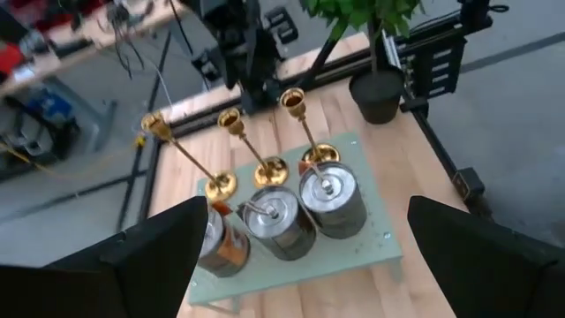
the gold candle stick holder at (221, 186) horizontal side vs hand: left
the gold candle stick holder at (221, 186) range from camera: 52.4 cm
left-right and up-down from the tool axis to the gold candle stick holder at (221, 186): 12.8 cm to the left / 16.7 cm down
